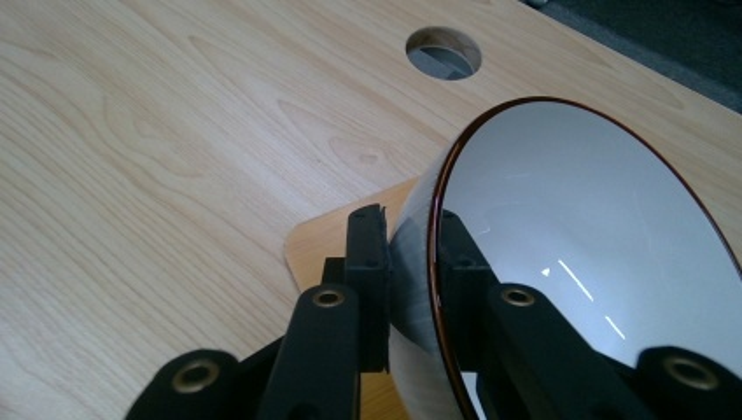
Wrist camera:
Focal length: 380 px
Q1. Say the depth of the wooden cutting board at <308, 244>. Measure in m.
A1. 0.172 m.

